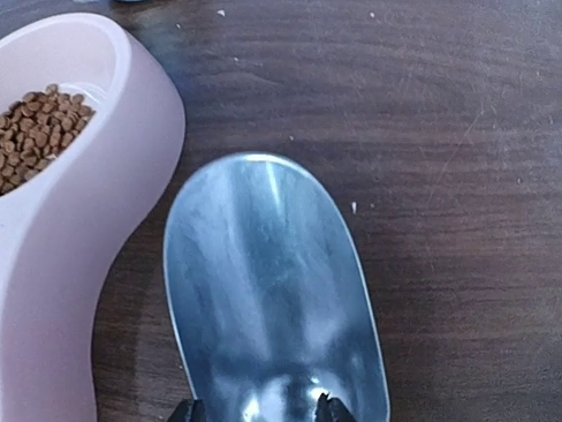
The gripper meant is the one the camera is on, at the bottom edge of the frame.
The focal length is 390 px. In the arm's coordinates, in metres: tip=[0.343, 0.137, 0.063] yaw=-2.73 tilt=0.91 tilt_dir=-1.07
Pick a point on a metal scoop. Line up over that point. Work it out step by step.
Metal scoop: at (274, 325)
Where the gripper would land: (265, 414)
Gap right in the image ≈ 0.004 m
Gap up in the image ≈ 0.027 m
Image right, in the arm's axes = (cos(yaw), sin(yaw)) = (cos(-2.73), sin(-2.73)) = (-0.916, -0.400)
Image up, in the arm's axes = (-sin(yaw), cos(yaw)) = (0.400, -0.916)
Move = gap right × image right + gap up × image up = 0.004 × (-0.916, -0.400) + 0.027 × (0.400, -0.916) = (0.007, -0.026) m
Goal = tip + move = (0.343, 0.137) + (0.007, -0.026) = (0.350, 0.111) m
Distance to move = √(0.007² + (-0.026)²) = 0.027 m
Already lined up (within 0.02 m)? 0.027 ≥ 0.02, so no
